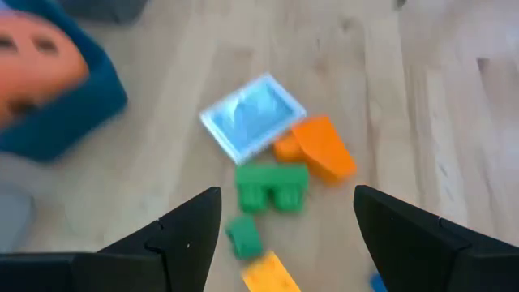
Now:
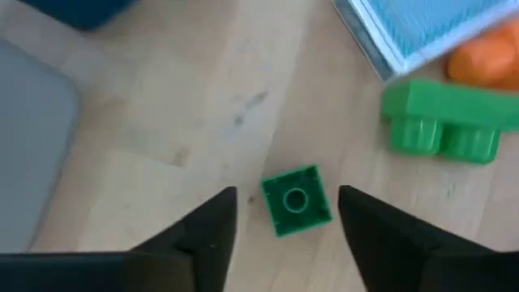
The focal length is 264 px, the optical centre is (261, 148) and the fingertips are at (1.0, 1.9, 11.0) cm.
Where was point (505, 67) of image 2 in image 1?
[296, 151]
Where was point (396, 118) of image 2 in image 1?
[239, 188]
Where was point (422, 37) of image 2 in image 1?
[249, 140]
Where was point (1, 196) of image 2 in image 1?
out of view
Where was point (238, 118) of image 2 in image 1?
[143, 202]
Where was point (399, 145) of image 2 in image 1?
[243, 204]
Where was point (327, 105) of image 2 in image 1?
[202, 186]
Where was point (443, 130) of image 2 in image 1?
[268, 192]
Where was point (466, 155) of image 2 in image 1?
[286, 206]
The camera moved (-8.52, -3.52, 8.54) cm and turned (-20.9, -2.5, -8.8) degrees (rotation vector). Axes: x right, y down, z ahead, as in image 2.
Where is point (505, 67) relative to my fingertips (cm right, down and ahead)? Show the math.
Match in image 1: (296, 151)
Lens distortion: small
Corrected for the turn = (296, 151) rotated by (20.9, 2.5, 8.8) degrees = (317, 58)
Parallax in x = 317 - 505 = -188 px
Pixels from centre = 317 - 261 = 56 px
Depth = (focal length × move right - pixels from centre × move ahead) / parallax = (264 × (-8.52) - 56 × 8.54) / (-188) = (-2249.28 - 478.24) / (-188) = -2727.52 / (-188) = 14.5 cm
Right of the camera ≈ 13.6 cm
Down from the camera ≈ -4.5 cm
From the fingertips = (right, down, depth) - fingertips = (13.6, -4.5, 14.5) - (1.0, 1.9, 11.0) = (12.6, -6.4, 3.5) cm
If I closed now, would that point be between the fingertips? no
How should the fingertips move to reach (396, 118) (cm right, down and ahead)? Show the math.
Match in image 1: (239, 188)
Lens distortion: small
Corrected for the turn = (239, 188) rotated by (20.9, 2.5, 8.8) degrees = (252, 88)
Parallax in x = 252 - 396 = -144 px
Pixels from centre = 252 - 261 = -9 px
Depth = (focal length × move right - pixels from centre × move ahead) / parallax = (264 × (-8.52) - (-9) × 8.54) / (-144) = (-2249.28 - (-76.86)) / (-144) = -2172.42 / (-144) = 15.1 cm
Right of the camera = (x - centre x) × depth / focal length = (396 - 261) × 15.1 / 264 = 7.7 cm
Down from the camera = (y - centre y) × depth / focal length = (118 - 148) × 15.1 / 264 = -1.7 cm
From the fingertips = (right, down, depth) - fingertips = (7.7, -1.7, 15.1) - (1.0, 1.9, 11.0) = (6.7, -3.6, 4.1) cm
If I closed now, would that point be between the fingertips? no
